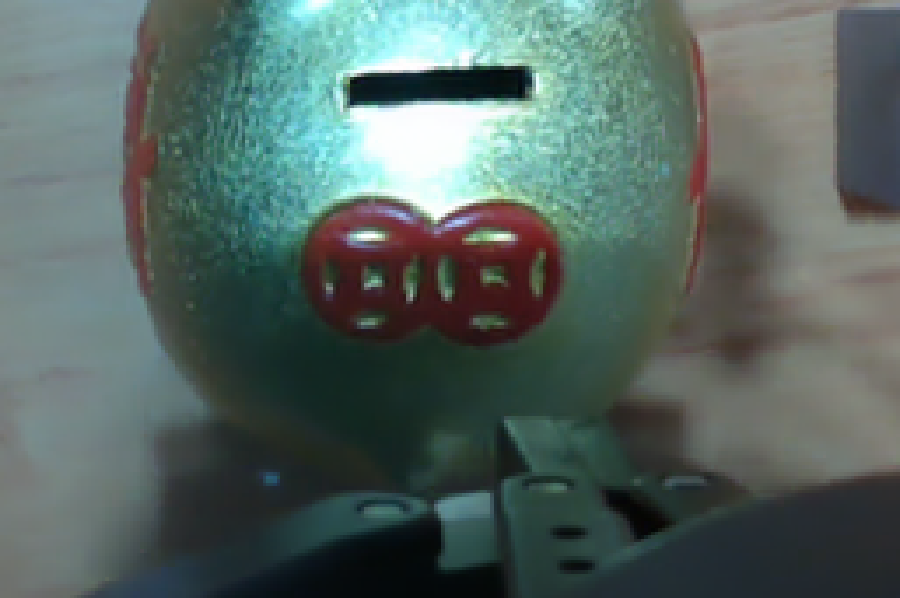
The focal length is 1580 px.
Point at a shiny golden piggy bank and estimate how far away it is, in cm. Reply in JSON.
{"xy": [418, 152], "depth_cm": 30.4}
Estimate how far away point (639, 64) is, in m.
0.318
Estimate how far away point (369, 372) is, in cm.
31.1
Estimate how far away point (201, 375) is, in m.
0.335
